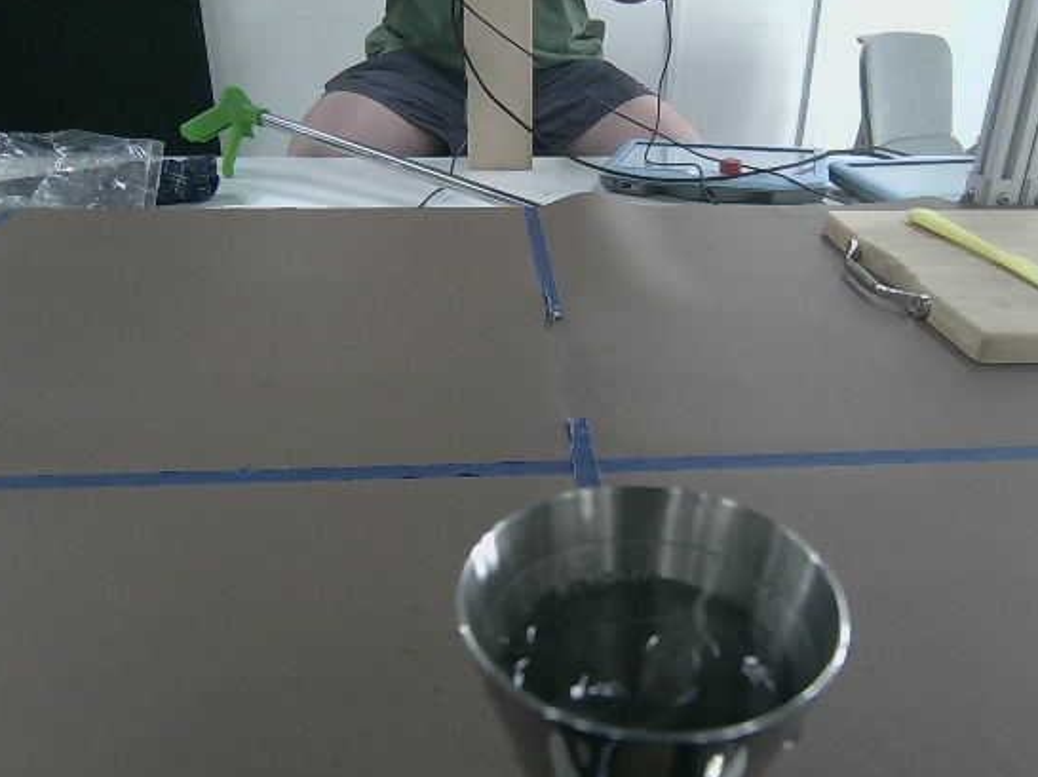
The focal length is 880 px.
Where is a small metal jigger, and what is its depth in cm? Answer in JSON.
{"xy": [637, 766], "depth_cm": 12.4}
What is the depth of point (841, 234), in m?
0.624
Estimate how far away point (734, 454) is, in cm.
37.2
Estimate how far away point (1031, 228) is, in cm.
62.2
